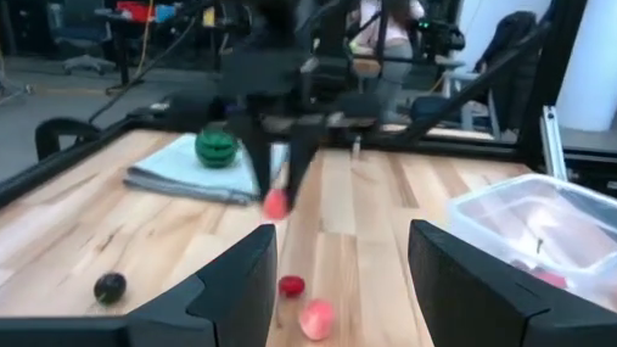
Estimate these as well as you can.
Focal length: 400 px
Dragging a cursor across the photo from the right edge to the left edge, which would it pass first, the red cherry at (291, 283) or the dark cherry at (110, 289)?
the red cherry

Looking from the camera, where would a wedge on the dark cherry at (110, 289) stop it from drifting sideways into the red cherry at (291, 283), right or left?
right

